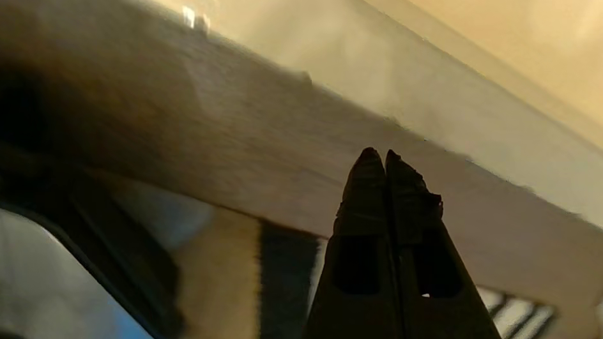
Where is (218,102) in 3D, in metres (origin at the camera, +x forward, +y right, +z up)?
(0.493, -0.096, 0.078)

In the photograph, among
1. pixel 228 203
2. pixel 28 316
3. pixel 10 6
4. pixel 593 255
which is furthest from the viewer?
pixel 593 255

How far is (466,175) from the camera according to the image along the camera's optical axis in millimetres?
584

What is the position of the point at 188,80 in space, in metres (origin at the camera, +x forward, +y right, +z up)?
(0.480, -0.125, 0.100)

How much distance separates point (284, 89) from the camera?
0.498 meters

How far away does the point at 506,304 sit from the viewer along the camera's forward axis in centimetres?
68.6

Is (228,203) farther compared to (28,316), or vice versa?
(228,203)

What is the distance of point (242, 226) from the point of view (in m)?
0.558

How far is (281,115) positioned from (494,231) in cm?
38.8

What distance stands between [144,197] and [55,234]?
0.253 m

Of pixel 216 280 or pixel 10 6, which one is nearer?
pixel 10 6

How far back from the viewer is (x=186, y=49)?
0.468m

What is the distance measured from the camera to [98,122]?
0.485 metres

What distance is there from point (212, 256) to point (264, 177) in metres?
0.134

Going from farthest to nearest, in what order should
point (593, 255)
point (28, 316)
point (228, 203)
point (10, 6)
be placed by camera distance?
point (593, 255)
point (228, 203)
point (10, 6)
point (28, 316)

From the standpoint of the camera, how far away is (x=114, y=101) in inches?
18.86

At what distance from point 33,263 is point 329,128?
1.116ft

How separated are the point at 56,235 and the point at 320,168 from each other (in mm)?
326

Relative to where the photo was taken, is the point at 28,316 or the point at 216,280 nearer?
the point at 28,316

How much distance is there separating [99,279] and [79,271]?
0.050ft

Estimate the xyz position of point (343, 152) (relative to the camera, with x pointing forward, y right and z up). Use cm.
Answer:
(53.9, 5.5, 2.2)

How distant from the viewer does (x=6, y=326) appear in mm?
296

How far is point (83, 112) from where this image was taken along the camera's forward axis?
0.479 m
